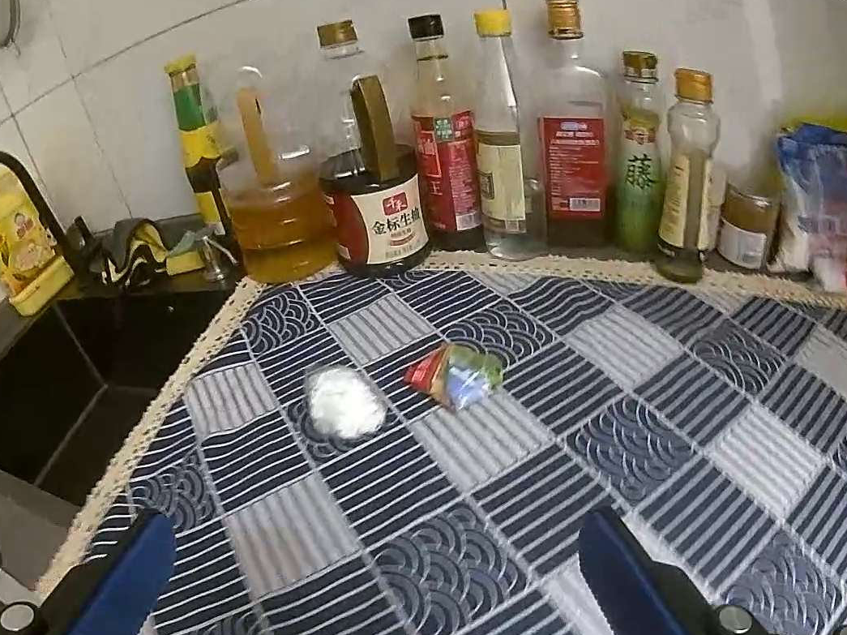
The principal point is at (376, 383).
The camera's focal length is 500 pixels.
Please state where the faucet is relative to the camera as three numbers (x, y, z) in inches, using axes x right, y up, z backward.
(-19.1, 9.8, -23.0)
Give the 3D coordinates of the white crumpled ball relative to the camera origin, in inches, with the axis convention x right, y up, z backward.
(-0.7, -0.7, -12.9)
